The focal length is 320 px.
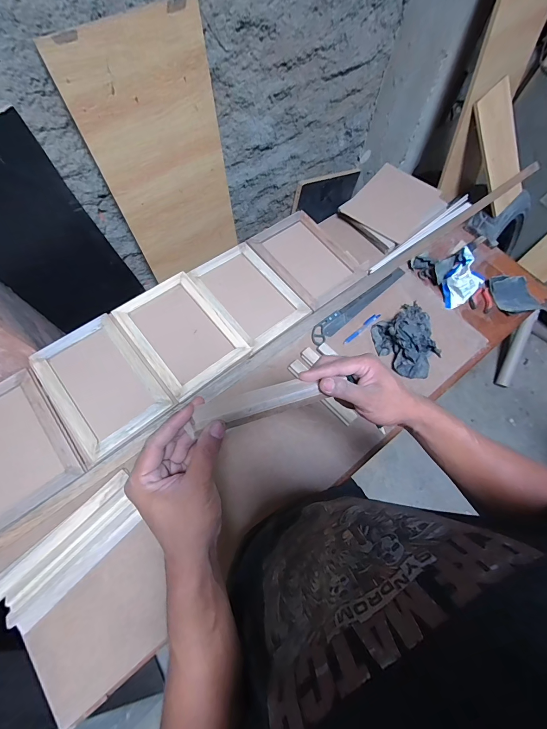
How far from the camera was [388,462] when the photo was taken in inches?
57.25

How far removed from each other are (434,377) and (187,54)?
92.4cm

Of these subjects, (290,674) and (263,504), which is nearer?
(290,674)

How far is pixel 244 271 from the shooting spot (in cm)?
88.0

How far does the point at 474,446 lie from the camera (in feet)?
1.246

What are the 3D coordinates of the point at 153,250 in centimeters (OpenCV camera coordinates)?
(-36.8, -35.1, 96.8)

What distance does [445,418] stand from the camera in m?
0.384

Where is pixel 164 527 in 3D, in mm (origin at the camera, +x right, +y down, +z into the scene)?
(-97, 145, 281)

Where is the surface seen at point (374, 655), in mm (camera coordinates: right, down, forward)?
(67, 193, 210)

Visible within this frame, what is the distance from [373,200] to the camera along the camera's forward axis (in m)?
0.956

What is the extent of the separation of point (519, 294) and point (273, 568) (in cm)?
98.6

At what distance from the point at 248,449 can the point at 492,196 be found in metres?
1.168

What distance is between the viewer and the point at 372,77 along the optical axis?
106.7 cm

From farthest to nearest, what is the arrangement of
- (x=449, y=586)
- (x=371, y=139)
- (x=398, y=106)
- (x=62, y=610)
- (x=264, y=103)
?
(x=371, y=139) → (x=398, y=106) → (x=264, y=103) → (x=62, y=610) → (x=449, y=586)

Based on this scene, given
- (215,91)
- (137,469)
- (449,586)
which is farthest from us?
(215,91)

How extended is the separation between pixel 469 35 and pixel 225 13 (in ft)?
2.395

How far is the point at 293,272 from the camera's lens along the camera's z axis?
886mm

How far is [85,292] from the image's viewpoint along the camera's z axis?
91.7 centimetres

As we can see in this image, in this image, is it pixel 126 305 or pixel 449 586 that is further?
pixel 126 305

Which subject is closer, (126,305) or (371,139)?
(126,305)

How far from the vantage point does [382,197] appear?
0.951 meters

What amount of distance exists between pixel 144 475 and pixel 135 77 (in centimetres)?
80.6

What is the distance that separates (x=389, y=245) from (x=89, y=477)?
3.179ft
